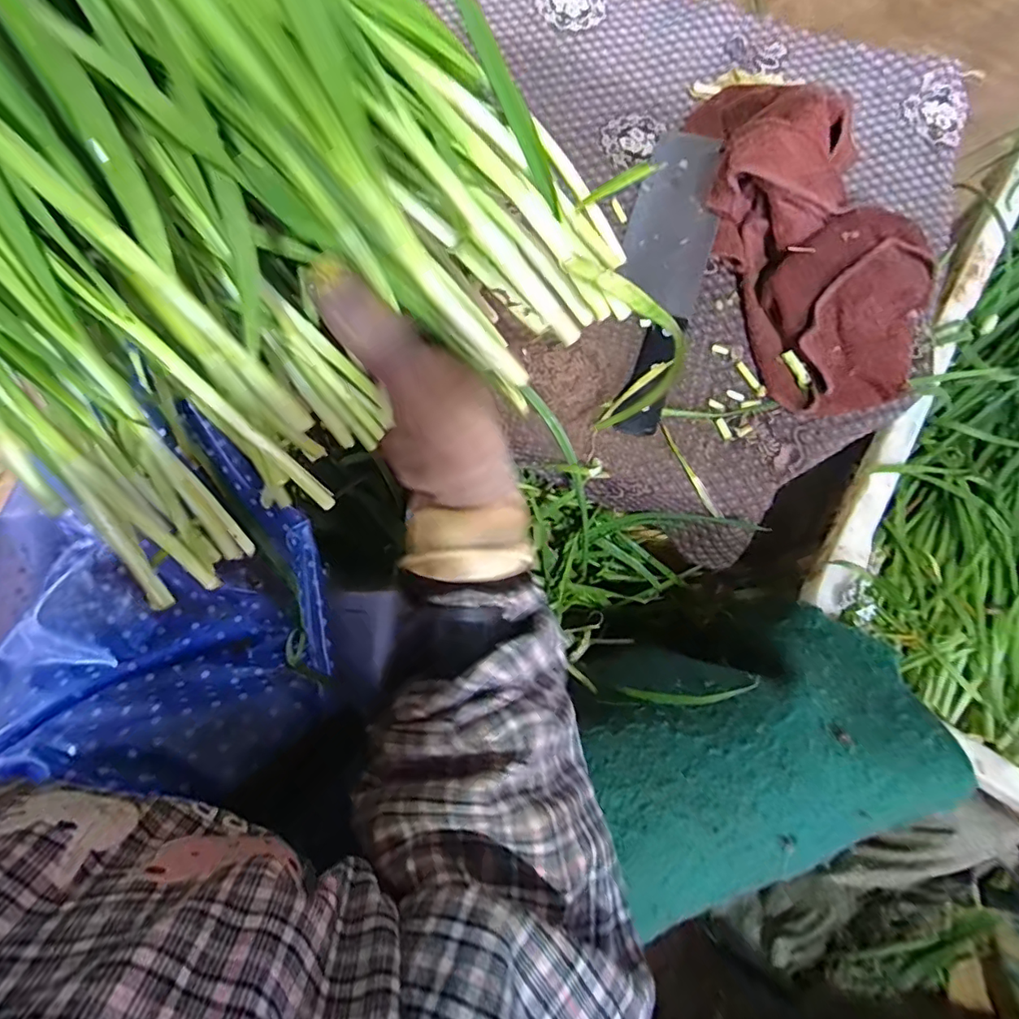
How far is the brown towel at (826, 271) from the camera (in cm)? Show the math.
Edges: (756, 84), (881, 406)
Physical size ~ 26.0 cm
Size in the image = sqrt((881 - 756)**2 + (406 - 84)**2) = 345 px
Focal length ~ 560 px
Depth = focal length * physical size / size in the image = 560 * 26.0 / 345 = 42.2 cm
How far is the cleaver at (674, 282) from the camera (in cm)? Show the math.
Edges: (696, 135), (621, 432)
Physical size ~ 24.1 cm
Size in the image = sqrt((696 - 621)**2 + (432 - 135)**2) = 306 px
Depth = focal length * physical size / size in the image = 560 * 24.1 / 306 = 44.1 cm
